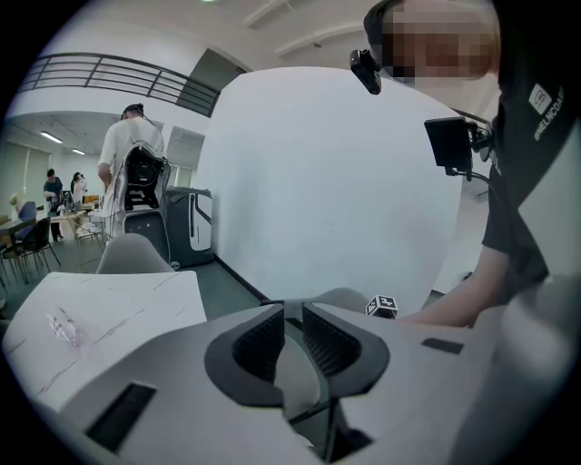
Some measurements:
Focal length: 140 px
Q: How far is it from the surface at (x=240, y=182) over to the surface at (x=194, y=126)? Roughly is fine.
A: 2.2 m
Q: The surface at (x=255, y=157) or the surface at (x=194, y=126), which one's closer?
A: The surface at (x=255, y=157)
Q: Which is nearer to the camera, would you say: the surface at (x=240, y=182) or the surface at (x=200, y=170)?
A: The surface at (x=240, y=182)
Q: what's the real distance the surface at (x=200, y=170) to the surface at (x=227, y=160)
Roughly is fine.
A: 1.2 m
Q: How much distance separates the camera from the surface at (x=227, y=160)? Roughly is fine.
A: 1.7 m
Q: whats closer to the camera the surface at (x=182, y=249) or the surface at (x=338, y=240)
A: The surface at (x=338, y=240)
